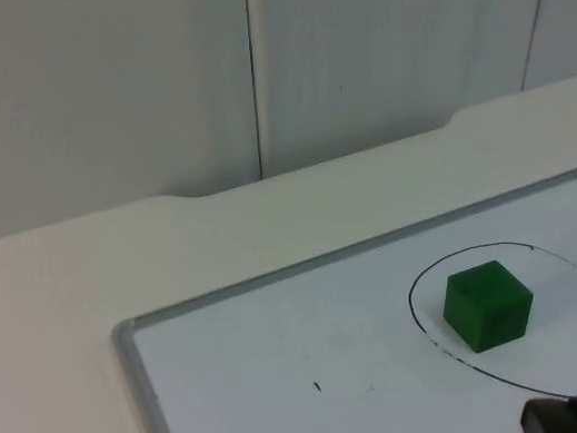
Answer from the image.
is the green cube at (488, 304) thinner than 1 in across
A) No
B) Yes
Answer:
A
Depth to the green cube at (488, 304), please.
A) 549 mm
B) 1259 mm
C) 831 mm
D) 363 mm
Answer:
A
